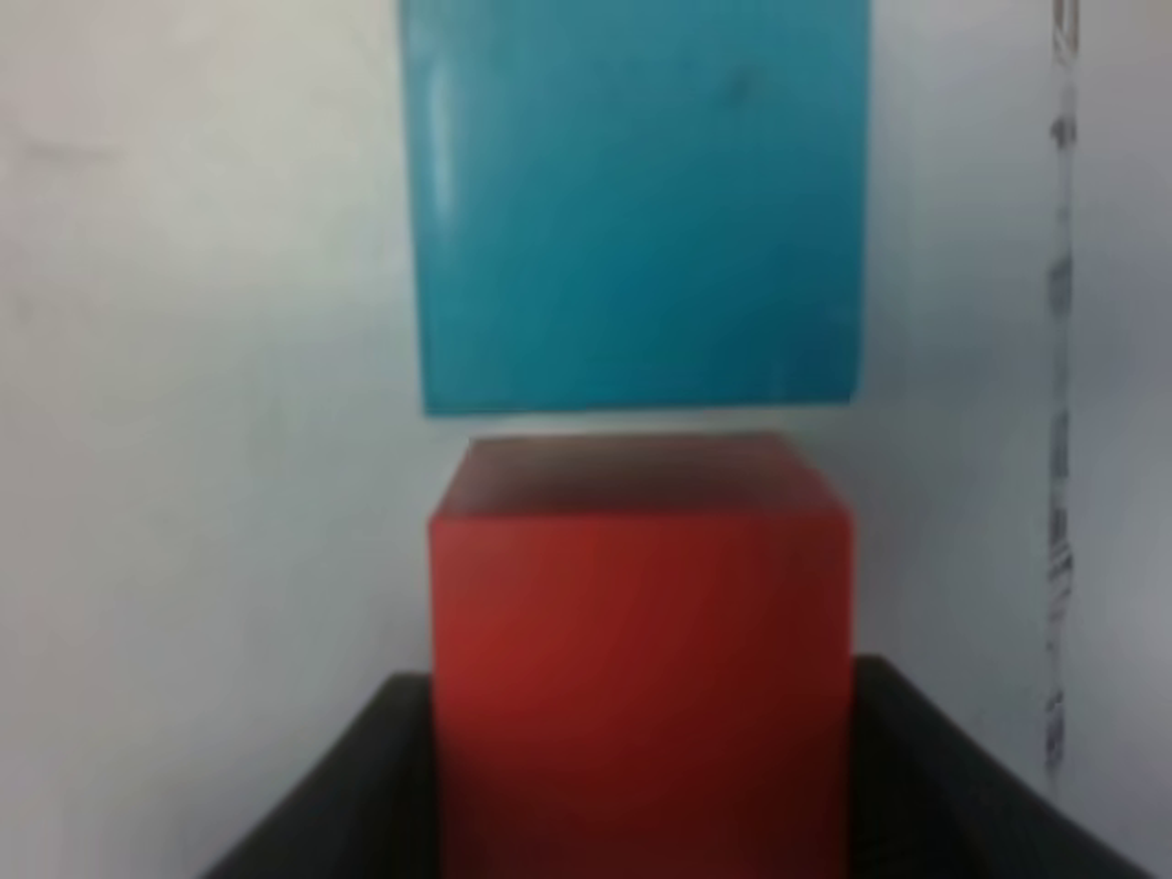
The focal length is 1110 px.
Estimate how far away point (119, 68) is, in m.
0.13
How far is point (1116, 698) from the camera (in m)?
0.15
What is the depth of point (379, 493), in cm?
13.7
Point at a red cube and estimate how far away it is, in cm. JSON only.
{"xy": [641, 641], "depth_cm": 10.2}
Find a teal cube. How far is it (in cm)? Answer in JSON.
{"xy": [640, 204], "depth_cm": 9.8}
